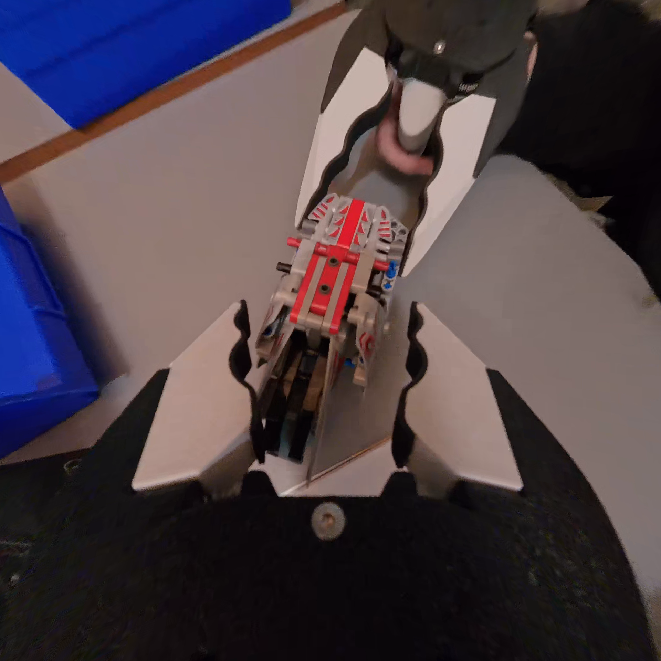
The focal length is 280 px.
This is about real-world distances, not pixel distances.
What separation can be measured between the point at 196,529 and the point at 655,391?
320 mm

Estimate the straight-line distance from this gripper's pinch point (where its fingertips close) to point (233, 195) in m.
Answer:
0.177

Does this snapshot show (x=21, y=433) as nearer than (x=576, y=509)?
No

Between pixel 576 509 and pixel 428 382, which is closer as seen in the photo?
pixel 576 509

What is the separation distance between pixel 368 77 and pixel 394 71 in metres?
0.036

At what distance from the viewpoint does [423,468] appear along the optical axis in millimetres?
68

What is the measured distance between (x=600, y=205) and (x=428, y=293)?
23.8 centimetres

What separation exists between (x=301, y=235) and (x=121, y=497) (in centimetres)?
14.6

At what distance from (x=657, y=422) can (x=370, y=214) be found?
26.4 cm

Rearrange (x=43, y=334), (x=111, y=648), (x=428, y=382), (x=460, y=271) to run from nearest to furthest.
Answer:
(x=111, y=648) < (x=428, y=382) < (x=43, y=334) < (x=460, y=271)

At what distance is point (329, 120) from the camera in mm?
160

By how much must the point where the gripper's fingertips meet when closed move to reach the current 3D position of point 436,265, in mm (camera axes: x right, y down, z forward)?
(92, -42, 88)

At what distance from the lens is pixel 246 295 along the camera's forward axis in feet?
0.769

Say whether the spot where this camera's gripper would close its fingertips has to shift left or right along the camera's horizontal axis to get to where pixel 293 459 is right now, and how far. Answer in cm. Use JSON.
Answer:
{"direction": "left", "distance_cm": 2.1}

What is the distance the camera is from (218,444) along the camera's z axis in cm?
6.7

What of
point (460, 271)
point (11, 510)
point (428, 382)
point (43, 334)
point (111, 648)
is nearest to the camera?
point (111, 648)

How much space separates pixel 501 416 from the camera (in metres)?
0.074

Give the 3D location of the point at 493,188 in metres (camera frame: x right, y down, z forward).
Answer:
(0.152, -0.132, 0.258)

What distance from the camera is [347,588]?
0.042 metres

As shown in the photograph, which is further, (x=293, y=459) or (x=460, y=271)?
(x=460, y=271)

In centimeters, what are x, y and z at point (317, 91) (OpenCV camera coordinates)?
(-1.3, -24.6, 28.6)

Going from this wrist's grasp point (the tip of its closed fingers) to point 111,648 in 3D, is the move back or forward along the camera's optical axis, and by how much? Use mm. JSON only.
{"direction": "back", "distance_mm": 116}

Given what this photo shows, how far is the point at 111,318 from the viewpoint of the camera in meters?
0.230

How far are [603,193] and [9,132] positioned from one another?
23.64 inches

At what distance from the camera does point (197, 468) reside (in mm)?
62

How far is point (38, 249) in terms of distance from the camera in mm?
244

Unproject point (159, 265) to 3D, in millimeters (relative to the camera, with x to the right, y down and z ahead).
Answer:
(-148, -56, 241)
